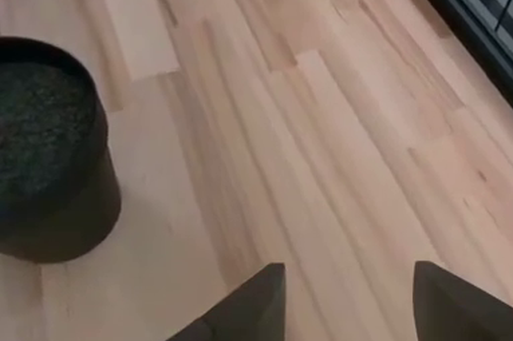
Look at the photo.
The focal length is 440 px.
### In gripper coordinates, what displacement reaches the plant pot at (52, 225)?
left 0.151 meters, down 0.036 meters, forward 0.119 meters

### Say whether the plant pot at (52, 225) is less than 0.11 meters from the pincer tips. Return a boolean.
false

